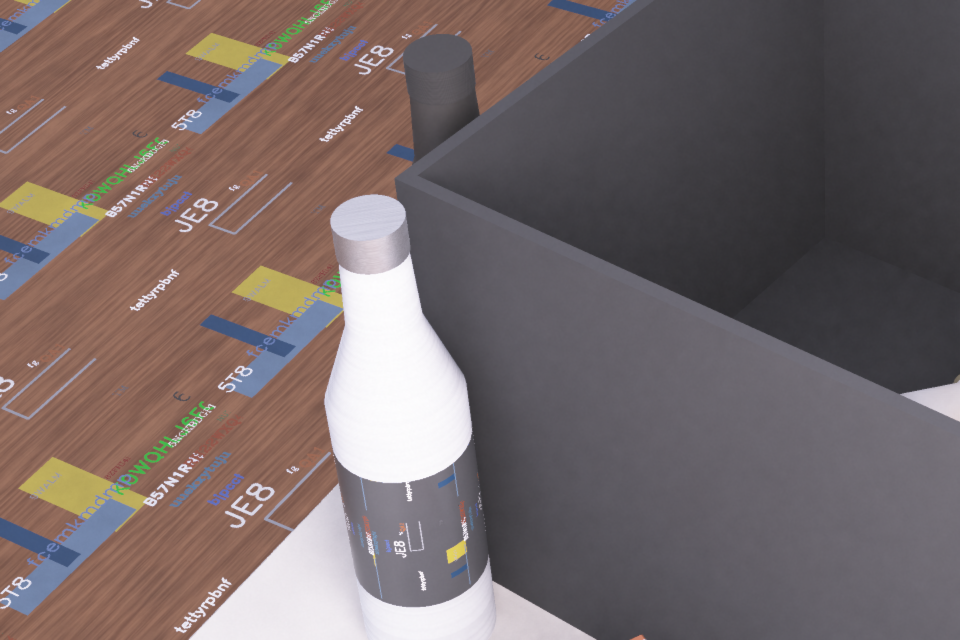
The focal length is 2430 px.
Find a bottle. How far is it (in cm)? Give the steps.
Pixel: (403, 444)
Edge pixels: (329, 430), (469, 411)
Size in the image = √((469 − 329)² + (430 − 411)²) = 141 px
Actual size ≈ 5.9 cm
Depth = focal length × actual size ÷ size in the image = 2430 × 5.9 ÷ 141 = 101.7 cm
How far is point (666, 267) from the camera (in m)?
1.176
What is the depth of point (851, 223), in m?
1.270
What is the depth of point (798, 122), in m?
1.222
